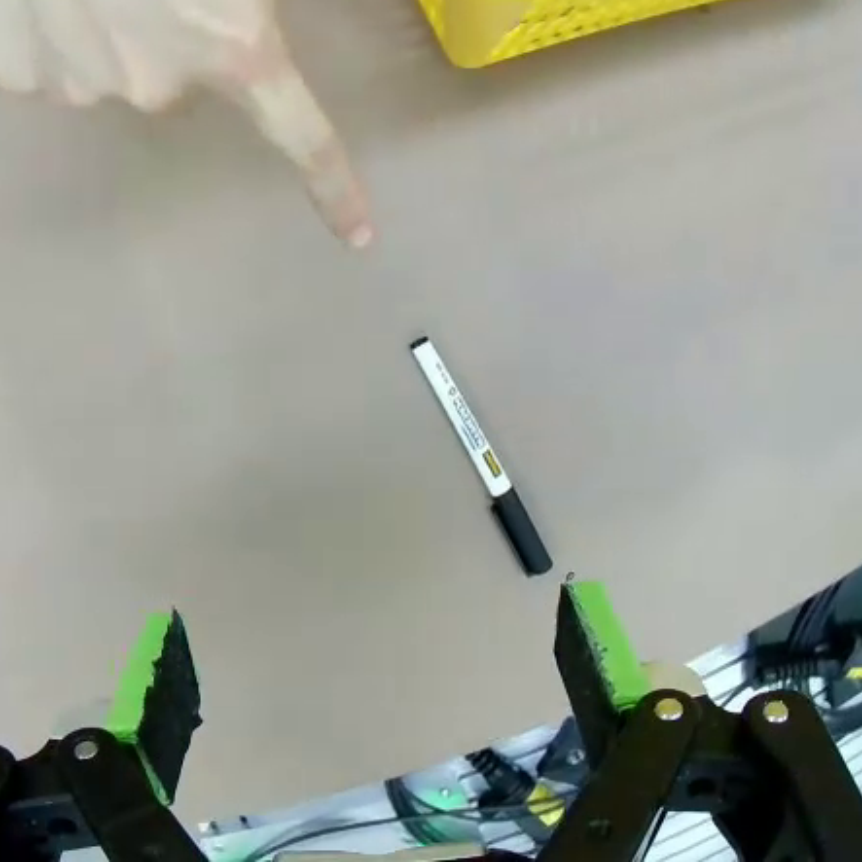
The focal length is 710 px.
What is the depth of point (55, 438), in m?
0.366
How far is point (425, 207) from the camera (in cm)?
34.2
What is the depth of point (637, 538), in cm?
35.6
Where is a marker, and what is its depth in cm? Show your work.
Location: (512, 516)
Edge pixels: (422, 339), (540, 572)
Size in pixels = sqrt((540 - 422)^2 + (572 - 339)^2) = 261 px
Actual size ≈ 13.6 cm
Distance = focal length * actual size / size in pixels = 710 * 13.6 / 261 = 37.0 cm
